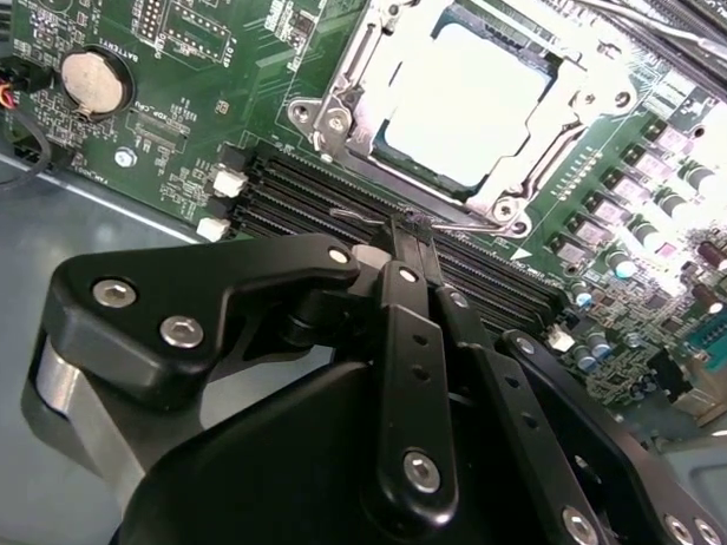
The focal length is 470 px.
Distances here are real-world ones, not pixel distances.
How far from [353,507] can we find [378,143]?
12.7 cm

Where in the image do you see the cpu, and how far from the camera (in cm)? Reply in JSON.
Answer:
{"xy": [466, 94], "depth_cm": 15.0}

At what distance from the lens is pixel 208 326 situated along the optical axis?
0.075m

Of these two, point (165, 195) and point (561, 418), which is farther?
point (165, 195)

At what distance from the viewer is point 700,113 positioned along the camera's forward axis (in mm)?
158

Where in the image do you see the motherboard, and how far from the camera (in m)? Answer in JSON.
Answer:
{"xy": [190, 63], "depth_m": 0.157}

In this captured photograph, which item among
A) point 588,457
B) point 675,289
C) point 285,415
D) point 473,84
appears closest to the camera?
point 285,415

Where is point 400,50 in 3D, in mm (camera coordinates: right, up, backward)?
(12, 69, -145)

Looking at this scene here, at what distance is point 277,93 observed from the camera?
0.161 m

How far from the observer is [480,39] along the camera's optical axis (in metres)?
0.142

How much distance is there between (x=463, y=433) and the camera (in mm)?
88

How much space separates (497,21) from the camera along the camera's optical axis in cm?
14.1

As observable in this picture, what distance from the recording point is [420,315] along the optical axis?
4.14 inches

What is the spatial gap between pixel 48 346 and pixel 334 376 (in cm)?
4.6

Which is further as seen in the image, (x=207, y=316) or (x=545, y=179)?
(x=545, y=179)

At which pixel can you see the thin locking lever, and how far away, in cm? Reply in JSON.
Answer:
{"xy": [345, 214], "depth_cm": 18.3}

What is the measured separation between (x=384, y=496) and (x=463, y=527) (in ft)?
0.054

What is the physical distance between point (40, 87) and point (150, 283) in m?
0.128

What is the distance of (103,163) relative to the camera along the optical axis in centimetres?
17.8

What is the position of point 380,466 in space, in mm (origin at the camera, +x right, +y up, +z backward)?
(2, -26, -62)
